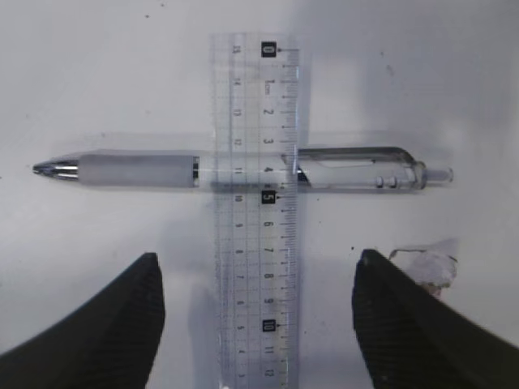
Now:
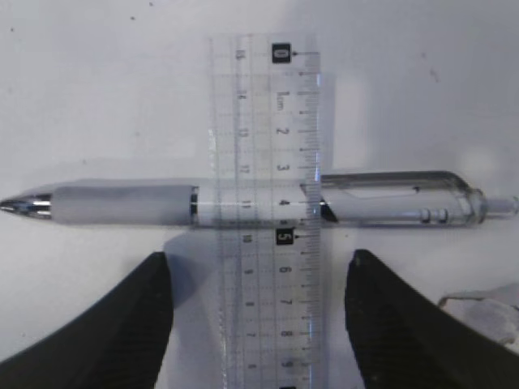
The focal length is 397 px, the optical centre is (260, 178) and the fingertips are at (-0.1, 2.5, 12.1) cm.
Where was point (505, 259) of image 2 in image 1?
[442, 219]
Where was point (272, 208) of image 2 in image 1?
[259, 174]
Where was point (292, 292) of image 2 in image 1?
[273, 242]
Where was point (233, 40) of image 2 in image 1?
[231, 38]
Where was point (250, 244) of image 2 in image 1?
[240, 202]
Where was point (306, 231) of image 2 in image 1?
[286, 193]
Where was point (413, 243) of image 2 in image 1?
[370, 205]
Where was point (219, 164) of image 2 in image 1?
[217, 137]
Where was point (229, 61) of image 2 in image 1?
[227, 54]
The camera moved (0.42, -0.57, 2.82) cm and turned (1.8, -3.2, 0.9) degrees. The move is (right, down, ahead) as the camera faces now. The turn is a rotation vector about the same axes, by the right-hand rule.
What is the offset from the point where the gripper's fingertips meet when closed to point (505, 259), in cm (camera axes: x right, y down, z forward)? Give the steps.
In image 1: (442, 219)
Lens distortion: small
Without the rotation = (442, 219) rotated by (-1.8, 3.2, -0.9) degrees = (471, 230)
Disparity in x = 471 - 505 = -34 px
Pixels from centre = 471 - 260 = 211 px
Depth = (focal length * move right - pixels from centre * move ahead) / disparity = (397 * 0.42 - 211 * 2.82) / (-34) = (166.74 - 595.02) / (-34) = -428.28 / (-34) = 12.6 cm
Right of the camera = (x - centre x) * depth / focal length = (505 - 260) * 12.6 / 397 = 7.8 cm
Down from the camera = (y - centre y) * depth / focal length = (259 - 178) * 12.6 / 397 = 2.6 cm
From the fingertips = (right, down, depth) - fingertips = (7.8, 2.6, 12.6) - (-0.1, 2.5, 12.1) = (7.9, 0.1, 0.5) cm
Between the fingers? no
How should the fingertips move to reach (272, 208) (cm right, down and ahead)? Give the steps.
In image 1: (259, 174)
Lens distortion: small
Without the rotation = (259, 174) rotated by (-1.8, 3.2, -0.9) degrees = (281, 186)
Disparity in y = 186 - 208 = -22 px
Pixels from centre = 186 - 178 = 8 px
Depth = (focal length * move down - pixels from centre * move ahead) / disparity = (397 * (-0.57) - 8 * 2.82) / (-22) = (-226.29 - 22.56) / (-22) = -248.85 / (-22) = 11.3 cm
Right of the camera = (x - centre x) * depth / focal length = (272 - 260) * 11.3 / 397 = 0.3 cm
Down from the camera = (y - centre y) * depth / focal length = (208 - 178) * 11.3 / 397 = 0.9 cm
From the fingertips = (right, down, depth) - fingertips = (0.3, 0.9, 11.3) - (-0.1, 2.5, 12.1) = (0.4, -1.6, -0.8) cm
Between the fingers? no
